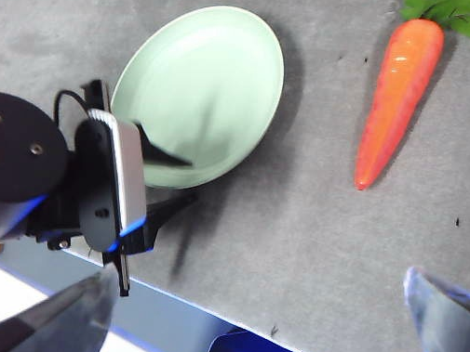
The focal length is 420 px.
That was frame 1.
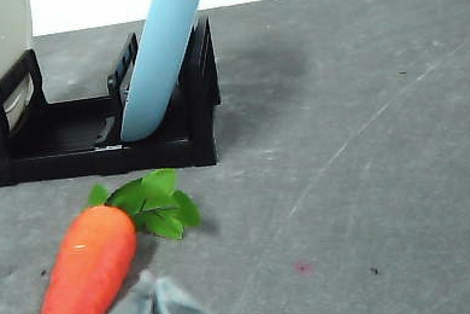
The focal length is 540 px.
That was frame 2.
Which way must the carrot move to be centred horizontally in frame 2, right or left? right
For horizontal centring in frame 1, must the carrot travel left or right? left
